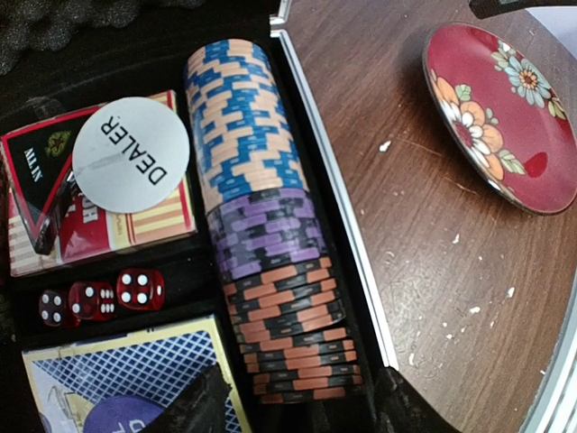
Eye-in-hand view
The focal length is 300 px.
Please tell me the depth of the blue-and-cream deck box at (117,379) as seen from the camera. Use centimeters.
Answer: Around 8.9 cm
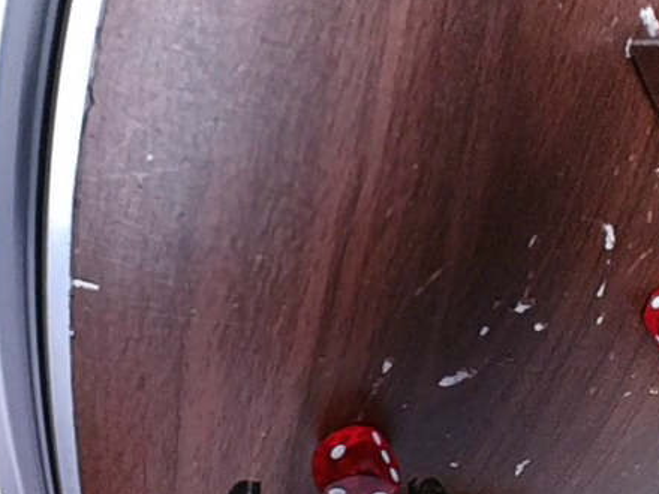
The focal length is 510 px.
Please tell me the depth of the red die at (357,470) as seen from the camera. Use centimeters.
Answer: Around 10.4 cm
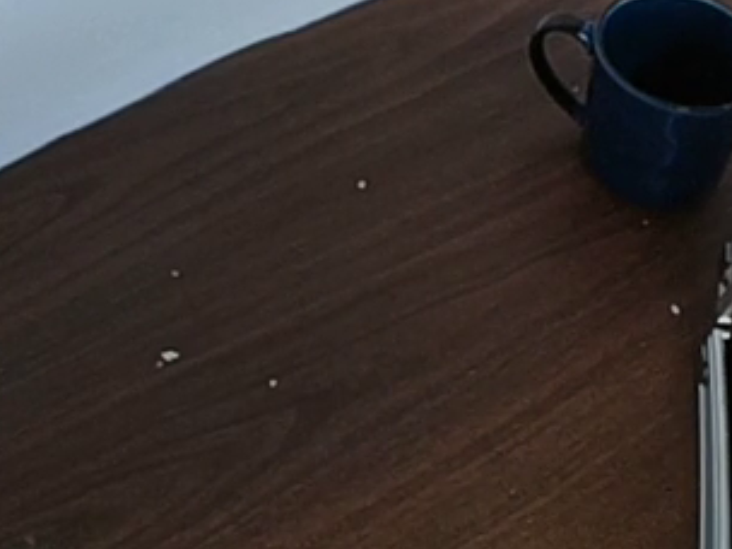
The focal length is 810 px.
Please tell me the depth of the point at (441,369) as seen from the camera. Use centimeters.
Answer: Around 37.8 cm
